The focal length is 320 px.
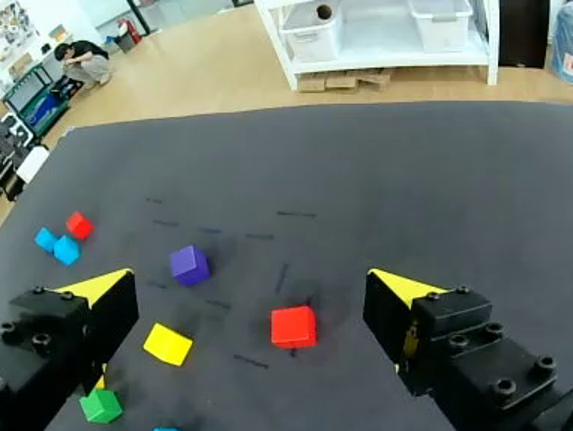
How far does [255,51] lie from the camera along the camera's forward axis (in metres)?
2.27

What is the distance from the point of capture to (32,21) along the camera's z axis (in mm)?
3075

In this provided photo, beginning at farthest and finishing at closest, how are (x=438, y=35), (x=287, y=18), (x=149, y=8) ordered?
1. (x=149, y=8)
2. (x=287, y=18)
3. (x=438, y=35)

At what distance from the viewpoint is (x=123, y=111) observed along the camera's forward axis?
8.211 ft

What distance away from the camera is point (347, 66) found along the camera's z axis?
1.50 metres

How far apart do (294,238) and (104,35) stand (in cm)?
567.5

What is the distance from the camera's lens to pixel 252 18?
2749 millimetres

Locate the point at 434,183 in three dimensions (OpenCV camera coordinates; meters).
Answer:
(0.155, -0.028, 0.307)

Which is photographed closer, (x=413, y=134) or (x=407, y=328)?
(x=407, y=328)

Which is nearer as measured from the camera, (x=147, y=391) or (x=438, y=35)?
(x=147, y=391)

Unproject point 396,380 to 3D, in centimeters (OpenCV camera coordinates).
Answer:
(9.0, 13.6, 22.2)

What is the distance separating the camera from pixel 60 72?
3.36 metres

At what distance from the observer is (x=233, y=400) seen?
251 millimetres

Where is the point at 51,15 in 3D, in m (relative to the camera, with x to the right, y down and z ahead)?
(-3.813, -3.087, 3.300)

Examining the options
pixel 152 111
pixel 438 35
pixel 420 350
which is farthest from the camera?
pixel 152 111

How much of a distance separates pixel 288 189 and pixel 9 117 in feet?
13.39

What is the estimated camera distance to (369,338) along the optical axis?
24.9 centimetres

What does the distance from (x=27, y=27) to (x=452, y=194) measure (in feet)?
18.95

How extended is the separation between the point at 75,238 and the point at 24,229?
0.24 metres

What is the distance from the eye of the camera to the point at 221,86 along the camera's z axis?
6.935ft

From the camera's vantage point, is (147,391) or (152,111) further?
(152,111)

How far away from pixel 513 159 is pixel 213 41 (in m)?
3.10

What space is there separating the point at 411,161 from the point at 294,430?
0.959 feet
